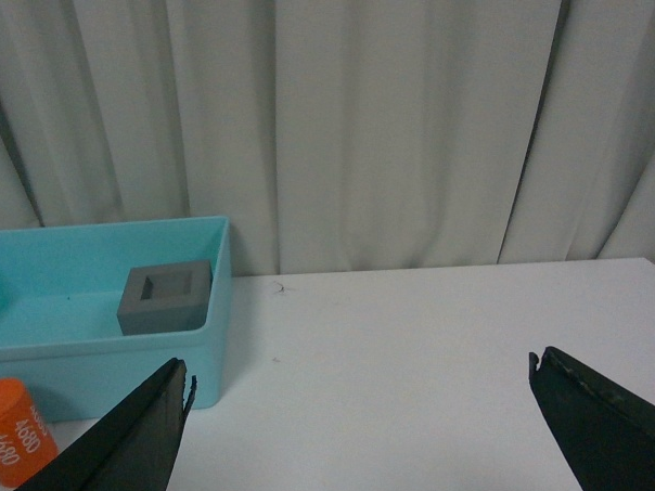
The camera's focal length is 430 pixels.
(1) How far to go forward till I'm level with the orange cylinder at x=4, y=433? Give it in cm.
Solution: 14.0 centimeters.
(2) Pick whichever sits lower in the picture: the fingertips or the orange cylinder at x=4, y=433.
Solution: The orange cylinder at x=4, y=433.
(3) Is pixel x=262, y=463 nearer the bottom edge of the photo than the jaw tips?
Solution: Yes.
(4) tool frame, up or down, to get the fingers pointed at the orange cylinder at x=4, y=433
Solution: Down.
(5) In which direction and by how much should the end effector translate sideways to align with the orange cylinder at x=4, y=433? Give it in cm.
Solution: Left: 23.9 centimeters.
